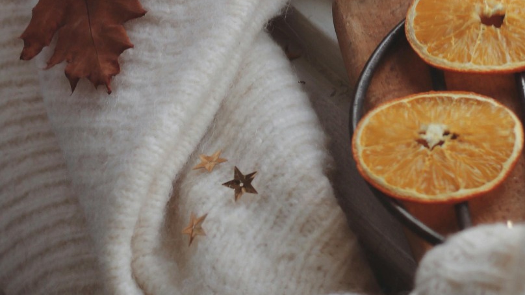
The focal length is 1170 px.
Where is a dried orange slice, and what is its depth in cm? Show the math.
Location: (437, 146)
Opposite edges: (353, 151), (522, 140)
Span in the image = sqrt((522 - 353)^2 + (151 - 140)^2) = 169 px
Physical span ≈ 6.4 cm
Distance from the camera = focal length * physical span / span in the image = 1170 * 6.4 / 169 = 44.3 cm
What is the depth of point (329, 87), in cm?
56.1
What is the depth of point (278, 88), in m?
0.520
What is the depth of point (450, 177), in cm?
43.4
